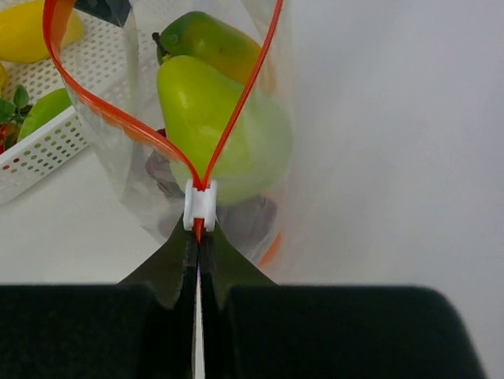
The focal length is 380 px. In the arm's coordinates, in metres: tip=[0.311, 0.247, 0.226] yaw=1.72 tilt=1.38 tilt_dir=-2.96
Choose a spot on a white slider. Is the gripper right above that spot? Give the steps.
White slider: pixel (200, 205)
Going straight down, the gripper lands at: (197, 220)
Gap right in the picture ≈ 0.006 m
Gap up in the picture ≈ -0.005 m (measured in the arm's xy plane; from this camera angle, the point appears above the landing spot)
Picture right, in the arm's axes = (cos(yaw), sin(yaw)) = (cos(1.72), sin(1.72)) = (-0.149, 0.989)
Picture up, in the arm's axes = (-sin(yaw), cos(yaw)) = (-0.989, -0.149)
Move = gap right × picture right + gap up × picture up = 0.006 × (-0.149, 0.989) + (-0.005) × (-0.989, -0.149) = (0.004, 0.007) m
New position = tip + move = (0.311, 0.247) + (0.004, 0.007) = (0.315, 0.254) m
Distance to move = √(0.004² + 0.007²) = 0.008 m
Lined up (within 0.02 m)? 0.008 < 0.02, so yes
